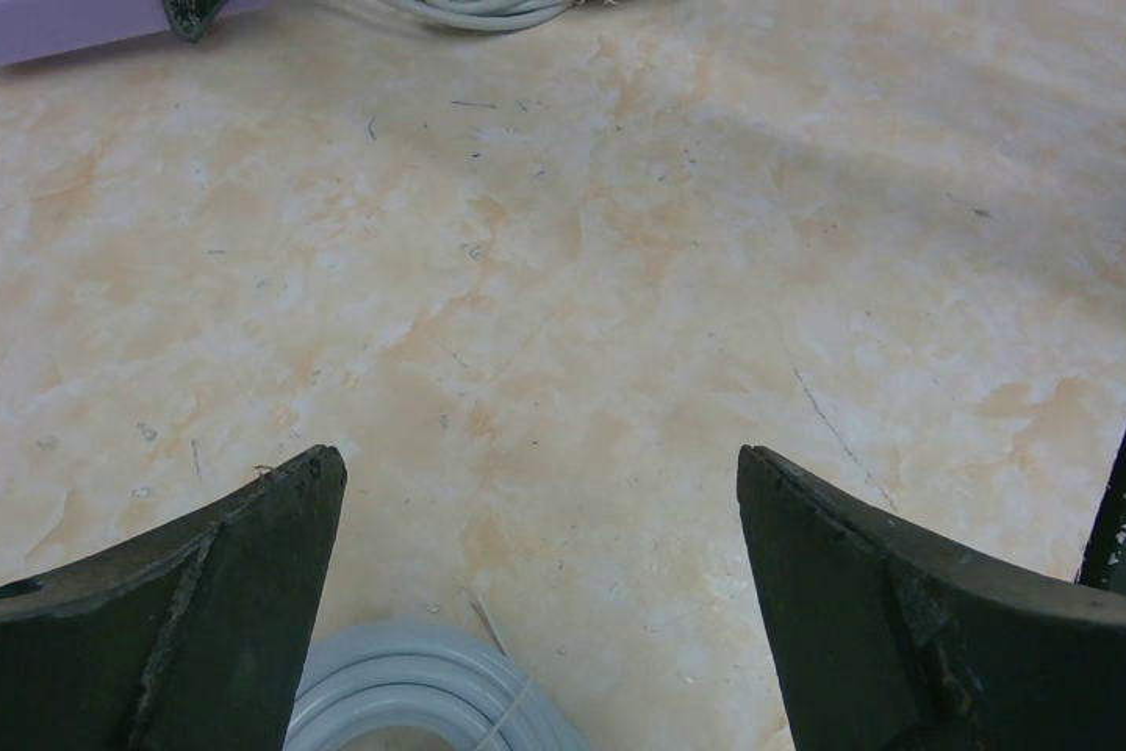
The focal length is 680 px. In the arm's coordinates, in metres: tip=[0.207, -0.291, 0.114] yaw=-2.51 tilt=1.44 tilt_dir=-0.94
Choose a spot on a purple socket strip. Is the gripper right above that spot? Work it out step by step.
Purple socket strip: pixel (3, 32)
Going straight down, the gripper lands at: (542, 588)
Gap right in the image ≈ -0.281 m
Gap up in the image ≈ 0.274 m
Image right, in the arm's axes = (cos(yaw), sin(yaw)) = (cos(-2.51), sin(-2.51)) = (-0.807, -0.590)
Image up, in the arm's axes = (-sin(yaw), cos(yaw)) = (0.590, -0.807)
Move = gap right * image right + gap up * image up = -0.281 * (-0.807, -0.590) + 0.274 * (0.590, -0.807) = (0.388, -0.055) m
Goal = tip + move = (0.207, -0.291) + (0.388, -0.055) = (0.595, -0.346) m
Length of the move = sqrt(0.388^2 + (-0.055)^2) = 0.392 m
Lined up (within 0.02 m)? 0.392 >= 0.02, so no
